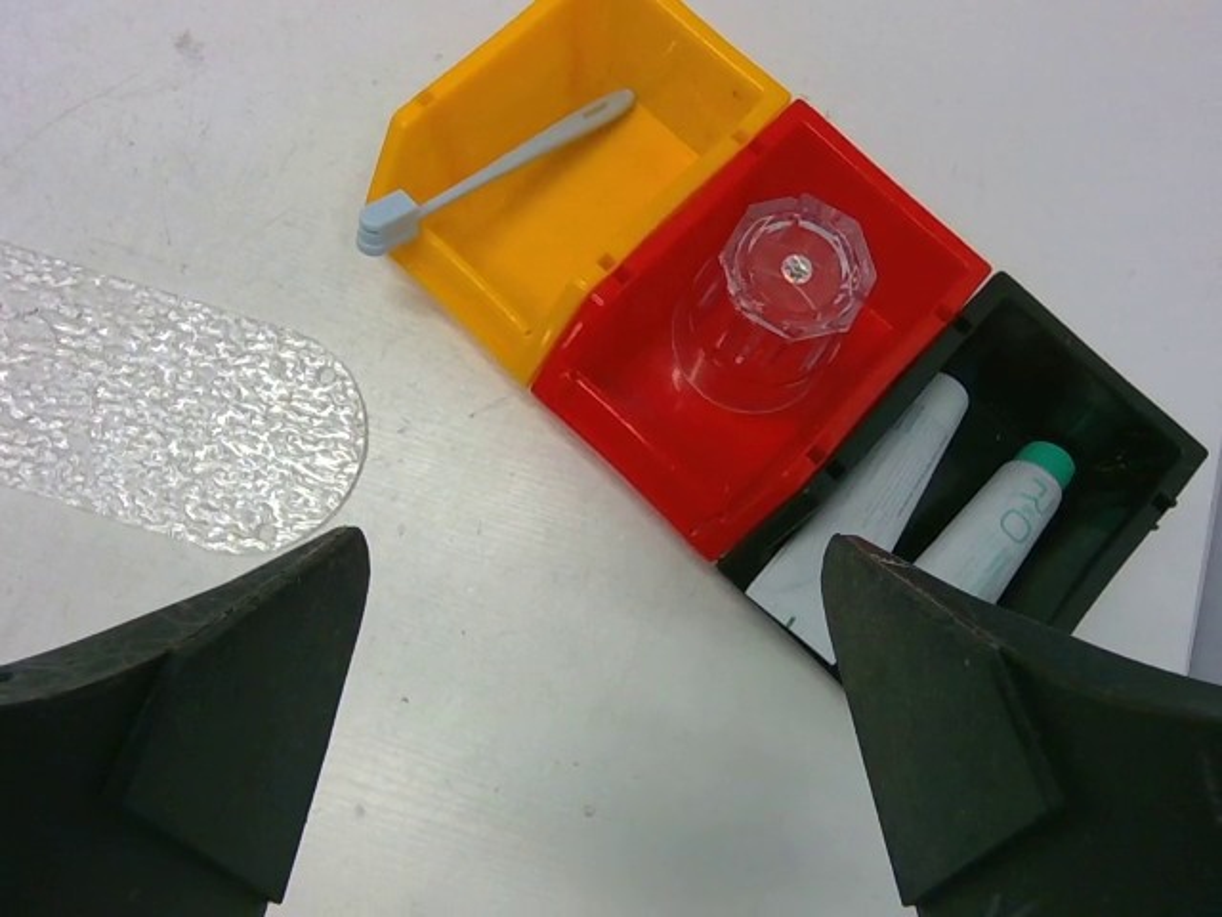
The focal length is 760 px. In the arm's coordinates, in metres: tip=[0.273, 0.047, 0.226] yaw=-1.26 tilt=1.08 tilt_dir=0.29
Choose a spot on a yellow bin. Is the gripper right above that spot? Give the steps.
Yellow bin: at (510, 256)
Spot straight below the gripper: (579, 592)
Error right in the image ≈ -0.040 m
Error up in the image ≈ 0.178 m
Image right, in the arm's axes = (cos(yaw), sin(yaw)) = (cos(-1.26), sin(-1.26)) = (0.306, -0.952)
Image up, in the arm's axes = (-sin(yaw), cos(yaw)) = (0.952, 0.306)
Move = error right · image right + error up · image up = -0.040 · (0.306, -0.952) + 0.178 · (0.952, 0.306) = (0.157, 0.093) m
Goal = tip + move = (0.273, 0.047) + (0.157, 0.093) = (0.430, 0.140) m
Distance to move = √(0.157² + 0.093²) = 0.182 m
Lined up (within 0.02 m)? 0.182 ≥ 0.02, so no
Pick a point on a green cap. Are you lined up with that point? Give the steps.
Green cap: at (1045, 457)
Spot straight below the gripper: (579, 592)
Error right in the image ≈ 0.229 m
Error up in the image ≈ 0.065 m
Image right, in the arm's axes = (cos(yaw), sin(yaw)) = (cos(-1.26), sin(-1.26)) = (0.306, -0.952)
Image up, in the arm's axes = (-sin(yaw), cos(yaw)) = (0.952, 0.306)
Move = error right · image right + error up · image up = 0.229 · (0.306, -0.952) + 0.065 · (0.952, 0.306) = (0.132, -0.198) m
Goal = tip + move = (0.273, 0.047) + (0.132, -0.198) = (0.405, -0.151) m
Distance to move = √(0.132² + (-0.198)²) = 0.238 m
Lined up (within 0.02 m)? 0.238 ≥ 0.02, so no
